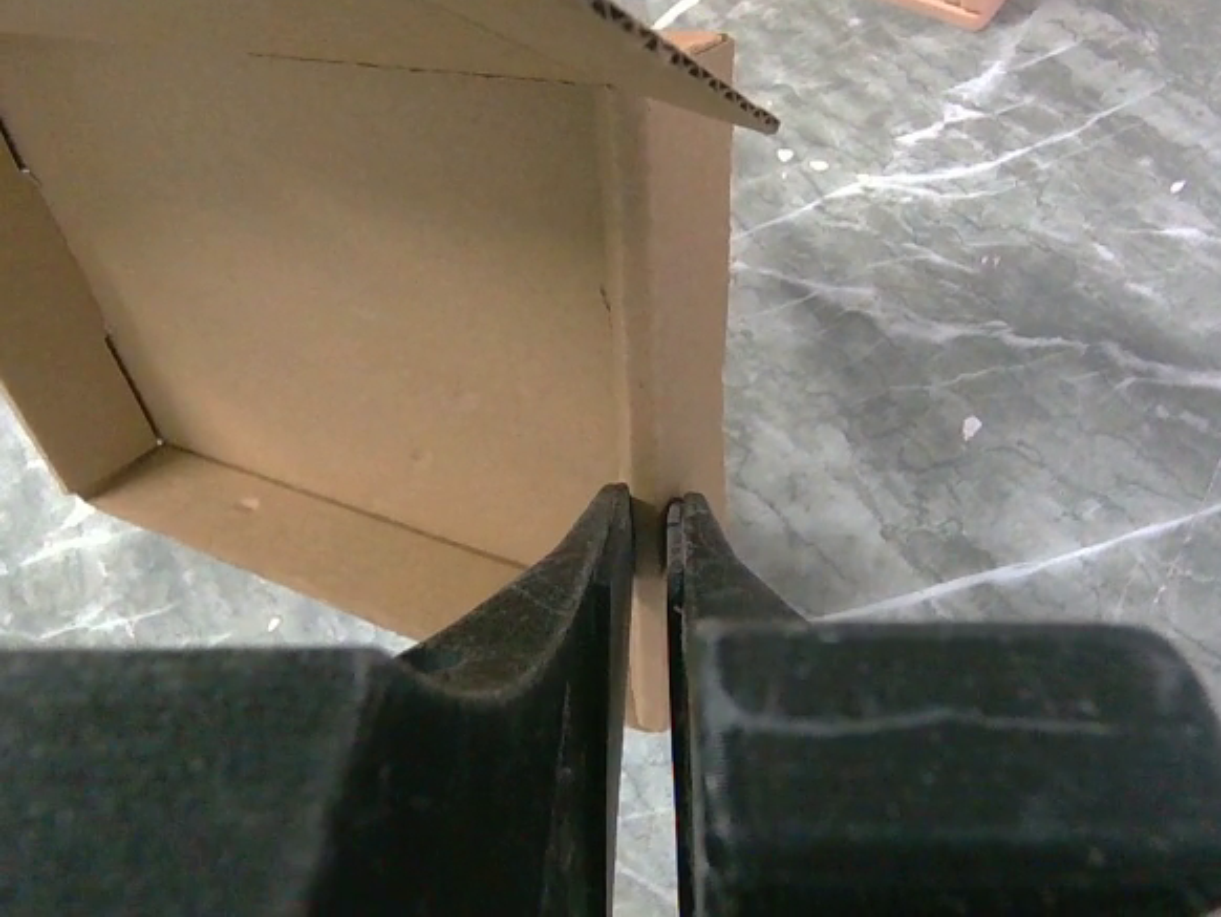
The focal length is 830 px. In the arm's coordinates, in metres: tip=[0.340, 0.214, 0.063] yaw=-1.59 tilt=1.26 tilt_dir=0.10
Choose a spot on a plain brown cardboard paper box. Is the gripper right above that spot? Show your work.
Plain brown cardboard paper box: pixel (366, 198)
Where the gripper would land: (670, 500)
Offset right in the image ≈ -0.056 m
Offset up in the image ≈ 0.059 m
Image right, in the arm's axes = (cos(yaw), sin(yaw)) = (cos(-1.59), sin(-1.59)) = (-0.019, -1.000)
Image up, in the arm's axes = (-sin(yaw), cos(yaw)) = (1.000, -0.019)
Move = offset right * image right + offset up * image up = -0.056 * (-0.019, -1.000) + 0.059 * (1.000, -0.019) = (0.060, 0.055) m
New position = tip + move = (0.340, 0.214) + (0.060, 0.055) = (0.400, 0.269) m
Distance to move = sqrt(0.060^2 + 0.055^2) = 0.081 m
Lined up (within 0.02 m)? 0.081 >= 0.02, so no
